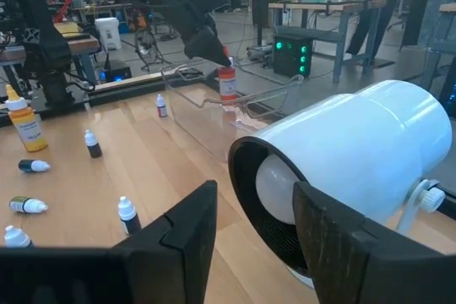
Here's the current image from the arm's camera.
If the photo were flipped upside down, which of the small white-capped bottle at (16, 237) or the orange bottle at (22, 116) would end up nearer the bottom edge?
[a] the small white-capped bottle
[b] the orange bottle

b

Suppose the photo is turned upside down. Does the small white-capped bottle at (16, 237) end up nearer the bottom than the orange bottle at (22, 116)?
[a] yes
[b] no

b

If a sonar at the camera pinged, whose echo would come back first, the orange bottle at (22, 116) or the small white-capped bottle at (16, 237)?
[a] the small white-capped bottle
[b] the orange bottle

a

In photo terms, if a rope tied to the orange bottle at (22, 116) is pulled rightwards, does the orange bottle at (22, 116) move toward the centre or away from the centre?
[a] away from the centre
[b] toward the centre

b

